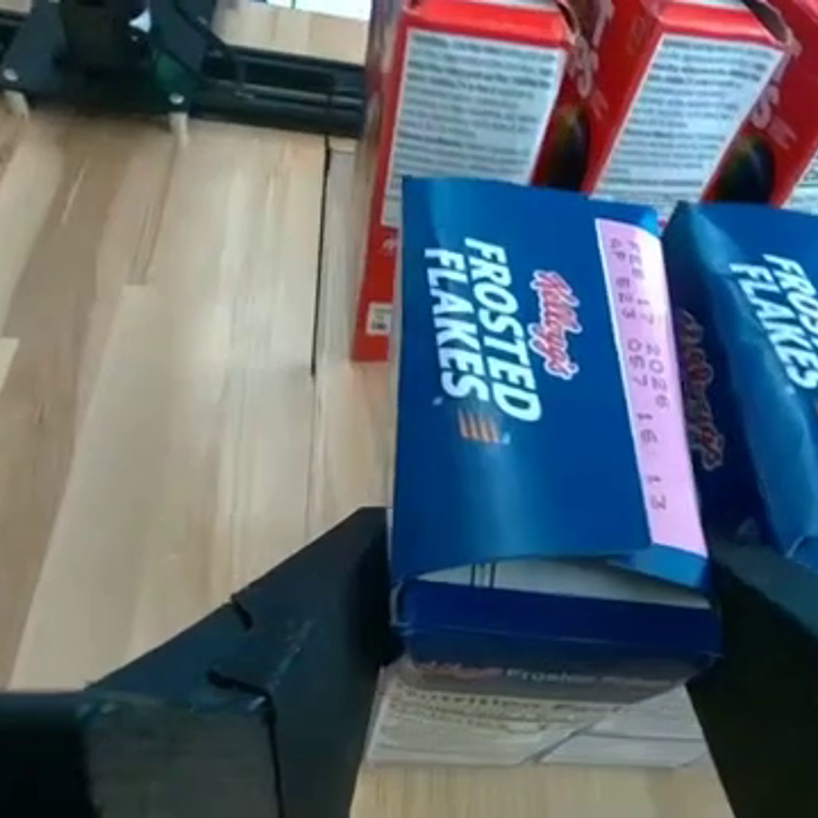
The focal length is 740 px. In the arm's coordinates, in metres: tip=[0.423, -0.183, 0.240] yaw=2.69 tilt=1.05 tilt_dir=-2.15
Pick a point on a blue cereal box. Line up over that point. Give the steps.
Blue cereal box: at (528, 716)
Going straight down, the gripper lands at: (533, 534)
Offset right in the image ≈ 0.004 m
Offset up in the image ≈ -0.020 m
Image right, in the arm's axes = (cos(yaw), sin(yaw)) = (cos(2.69), sin(2.69)) = (-0.900, 0.436)
Image up, in the arm's axes = (-sin(yaw), cos(yaw)) = (-0.436, -0.900)
Move = offset right × image right + offset up × image up = 0.004 × (-0.900, 0.436) + (-0.020) × (-0.436, -0.900) = (0.005, 0.020) m
New position = tip + move = (0.423, -0.183) + (0.005, 0.020) = (0.428, -0.163) m
Distance to move = √(0.005² + 0.020²) = 0.021 m
Lined up before moving (within 0.02 m)? 0.021 ≥ 0.02, so no
